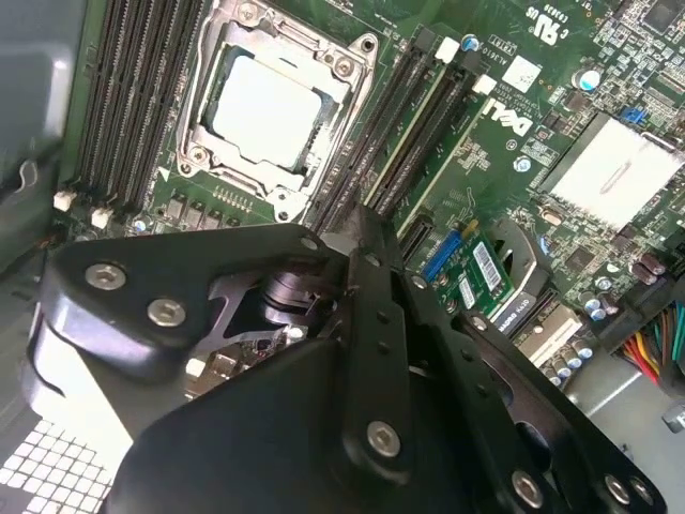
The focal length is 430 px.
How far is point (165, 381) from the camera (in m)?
0.072
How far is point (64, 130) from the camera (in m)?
0.216
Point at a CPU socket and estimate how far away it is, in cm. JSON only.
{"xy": [276, 91], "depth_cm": 19.2}
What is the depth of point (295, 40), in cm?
18.4
